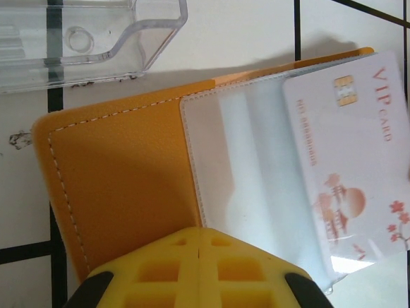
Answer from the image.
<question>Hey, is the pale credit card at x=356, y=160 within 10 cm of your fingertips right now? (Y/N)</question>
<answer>Y</answer>
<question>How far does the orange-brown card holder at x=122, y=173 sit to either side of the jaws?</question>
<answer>Left by 2.2 cm</answer>
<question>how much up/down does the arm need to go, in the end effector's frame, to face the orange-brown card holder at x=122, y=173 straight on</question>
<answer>Up by 2.9 cm</answer>
